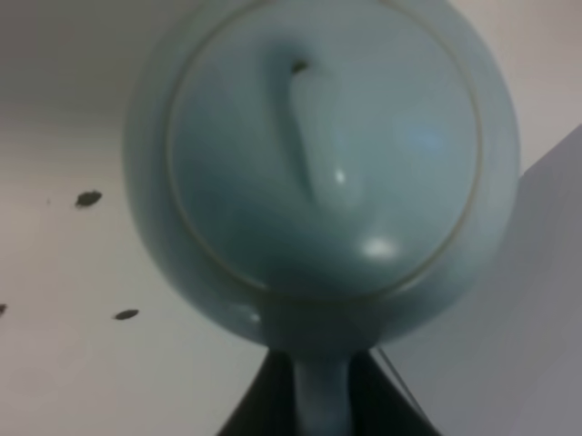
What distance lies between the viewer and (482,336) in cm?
51.8

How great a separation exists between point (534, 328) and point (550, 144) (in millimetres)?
191

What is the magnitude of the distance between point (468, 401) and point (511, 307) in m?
0.10

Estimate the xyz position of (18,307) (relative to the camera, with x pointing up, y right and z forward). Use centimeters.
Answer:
(-4.0, -12.6, 25.7)

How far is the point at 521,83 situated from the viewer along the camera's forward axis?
12.12 inches

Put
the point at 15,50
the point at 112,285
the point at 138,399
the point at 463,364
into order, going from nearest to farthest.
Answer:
the point at 15,50 < the point at 112,285 < the point at 138,399 < the point at 463,364

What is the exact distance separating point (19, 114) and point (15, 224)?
0.05 m

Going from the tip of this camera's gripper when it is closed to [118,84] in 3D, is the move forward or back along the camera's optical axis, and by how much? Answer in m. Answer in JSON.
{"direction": "forward", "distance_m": 0.072}

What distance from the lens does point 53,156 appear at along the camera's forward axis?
202 mm

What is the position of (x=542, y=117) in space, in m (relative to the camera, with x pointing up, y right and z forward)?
(0.066, 0.160, 0.349)

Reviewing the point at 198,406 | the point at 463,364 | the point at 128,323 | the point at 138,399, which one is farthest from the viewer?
the point at 463,364

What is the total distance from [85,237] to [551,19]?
248 millimetres

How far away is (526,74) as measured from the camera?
0.997 ft

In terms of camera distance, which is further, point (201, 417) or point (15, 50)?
point (201, 417)

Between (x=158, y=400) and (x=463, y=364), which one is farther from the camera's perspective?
(x=463, y=364)

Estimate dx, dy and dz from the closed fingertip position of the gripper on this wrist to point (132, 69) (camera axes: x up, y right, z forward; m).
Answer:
(0.083, -0.059, 0.070)

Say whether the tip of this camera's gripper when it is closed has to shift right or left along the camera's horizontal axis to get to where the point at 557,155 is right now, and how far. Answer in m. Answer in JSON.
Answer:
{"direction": "right", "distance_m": 0.199}

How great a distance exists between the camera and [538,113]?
343 mm

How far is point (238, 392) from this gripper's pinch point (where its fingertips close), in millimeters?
364

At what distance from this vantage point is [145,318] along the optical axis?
0.31m

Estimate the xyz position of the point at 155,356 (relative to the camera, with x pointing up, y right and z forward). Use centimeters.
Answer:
(-8.6, -8.5, 35.1)

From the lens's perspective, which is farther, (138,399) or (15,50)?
(138,399)

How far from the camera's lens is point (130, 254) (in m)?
0.26

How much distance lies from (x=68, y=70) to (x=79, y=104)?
1.4 centimetres

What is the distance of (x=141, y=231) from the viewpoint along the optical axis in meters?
0.24

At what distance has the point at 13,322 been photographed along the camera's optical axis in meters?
0.26
